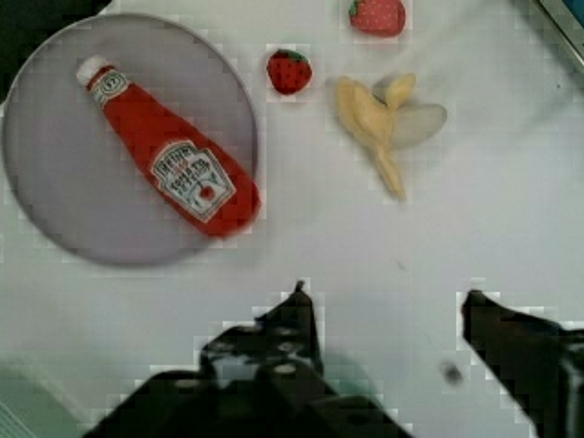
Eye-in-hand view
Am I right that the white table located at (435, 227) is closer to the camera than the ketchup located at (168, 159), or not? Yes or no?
no
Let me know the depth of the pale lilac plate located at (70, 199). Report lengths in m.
The pale lilac plate located at (70, 199) sits about 0.520 metres away.
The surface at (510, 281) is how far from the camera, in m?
0.559 metres or so.
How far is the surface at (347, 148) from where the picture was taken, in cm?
It's about 54.9 centimetres away.
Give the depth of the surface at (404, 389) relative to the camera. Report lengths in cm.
It's 54.9 centimetres away.
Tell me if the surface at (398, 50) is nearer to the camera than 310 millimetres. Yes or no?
no
